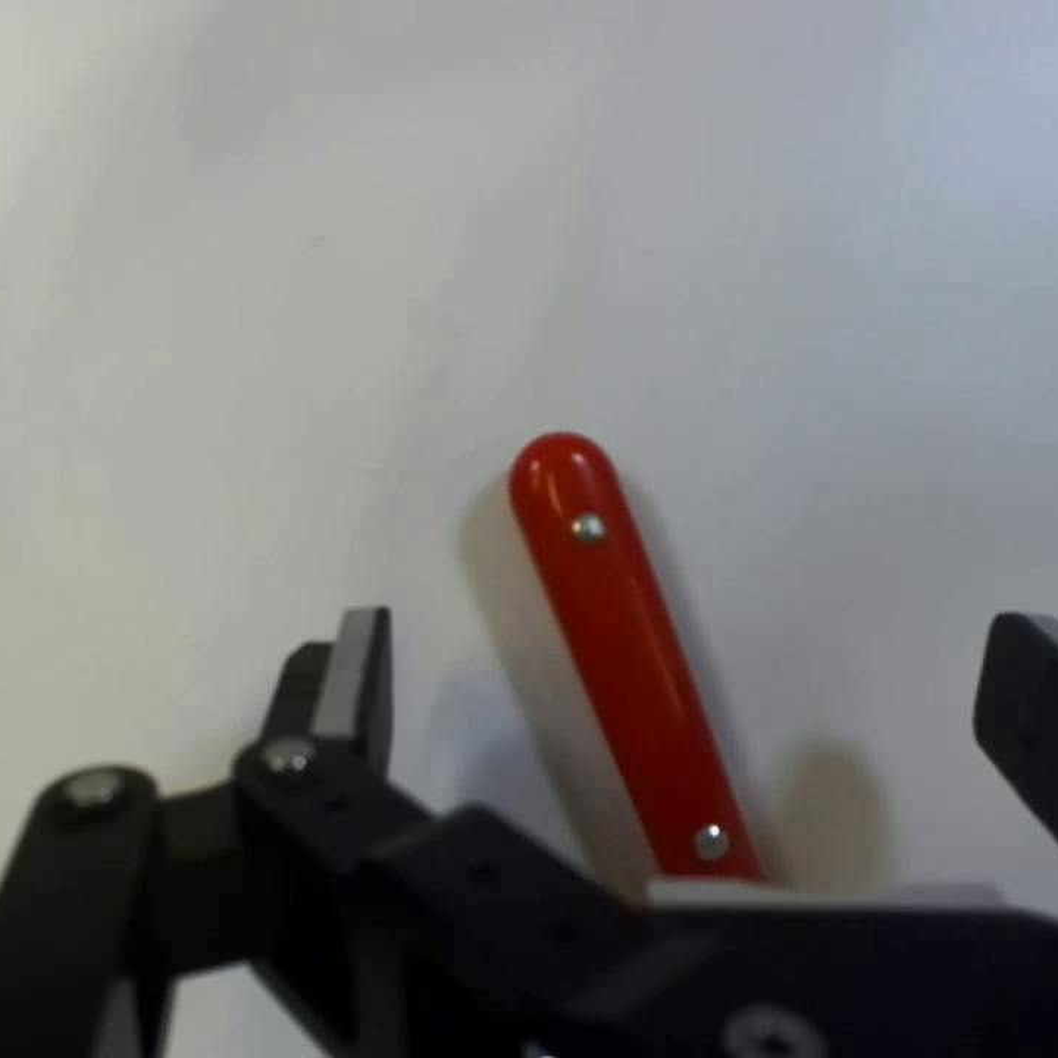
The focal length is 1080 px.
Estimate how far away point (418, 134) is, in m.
0.185
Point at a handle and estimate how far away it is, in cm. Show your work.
Pixel: (625, 647)
Edges: (542, 436), (718, 876)
Size in the image = √((718 − 542)² + (876 − 436)²) = 474 px
Physical size ≈ 7.3 cm
Depth = focal length × physical size / size in the image = 1080 × 7.3 / 474 = 16.6 cm
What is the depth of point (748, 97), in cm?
18.5
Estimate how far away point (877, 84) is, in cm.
18.5
